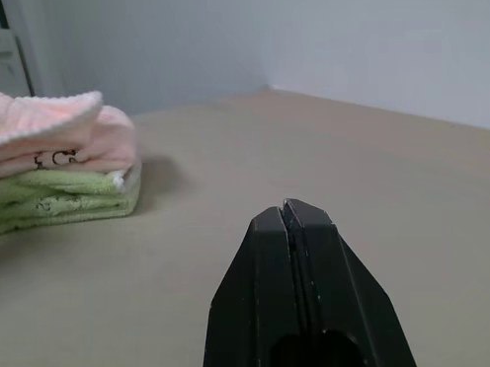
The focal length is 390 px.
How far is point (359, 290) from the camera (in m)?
0.065
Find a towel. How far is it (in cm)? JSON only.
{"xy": [29, 199], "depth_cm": 37.5}
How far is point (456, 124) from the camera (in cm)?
59.5
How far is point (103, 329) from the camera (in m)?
0.245
